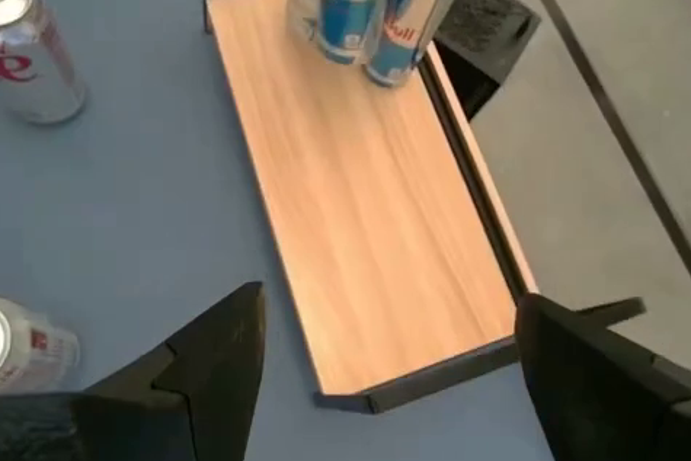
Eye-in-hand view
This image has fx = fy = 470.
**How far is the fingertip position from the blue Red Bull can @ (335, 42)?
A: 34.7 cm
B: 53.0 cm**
A

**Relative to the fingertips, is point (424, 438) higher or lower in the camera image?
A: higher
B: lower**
B

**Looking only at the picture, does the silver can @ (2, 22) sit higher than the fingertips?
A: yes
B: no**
A

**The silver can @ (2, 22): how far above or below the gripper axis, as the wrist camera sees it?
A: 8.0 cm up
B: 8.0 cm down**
A

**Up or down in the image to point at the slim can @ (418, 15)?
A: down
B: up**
B

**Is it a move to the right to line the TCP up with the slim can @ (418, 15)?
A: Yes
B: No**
A

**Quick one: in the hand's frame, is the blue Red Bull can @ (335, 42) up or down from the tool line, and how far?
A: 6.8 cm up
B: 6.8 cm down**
A

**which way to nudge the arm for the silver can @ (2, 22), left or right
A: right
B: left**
B

